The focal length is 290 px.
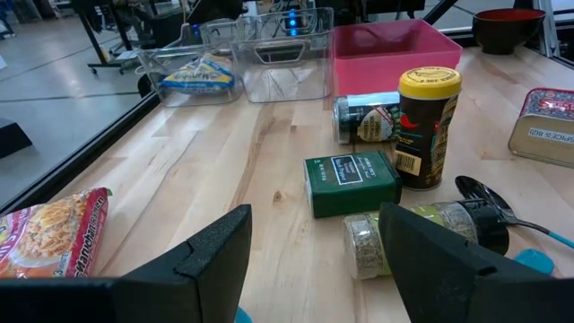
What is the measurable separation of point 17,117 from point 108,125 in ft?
11.91

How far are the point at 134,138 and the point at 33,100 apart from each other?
4.12 metres

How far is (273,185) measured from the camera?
0.32 m

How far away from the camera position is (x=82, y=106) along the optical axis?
3.10 m

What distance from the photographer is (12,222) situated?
251mm

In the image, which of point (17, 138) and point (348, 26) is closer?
point (348, 26)

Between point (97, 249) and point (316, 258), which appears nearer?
point (316, 258)

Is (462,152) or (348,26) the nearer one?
(462,152)

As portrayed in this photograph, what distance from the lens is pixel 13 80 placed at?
13.653 ft

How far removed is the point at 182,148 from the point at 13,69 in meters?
6.08

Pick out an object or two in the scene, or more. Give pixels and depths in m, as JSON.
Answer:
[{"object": "green box", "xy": [352, 182], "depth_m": 0.258}]

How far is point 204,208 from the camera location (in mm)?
299

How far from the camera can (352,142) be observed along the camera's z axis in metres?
0.36

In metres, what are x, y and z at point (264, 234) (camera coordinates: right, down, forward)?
(-0.023, 0.063, 0.261)

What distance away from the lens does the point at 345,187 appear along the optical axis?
0.832 feet

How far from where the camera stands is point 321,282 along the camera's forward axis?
0.22m

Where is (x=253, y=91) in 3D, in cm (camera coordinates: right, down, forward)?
(-6.1, -12.2, 48.8)

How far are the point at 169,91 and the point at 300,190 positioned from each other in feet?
1.13
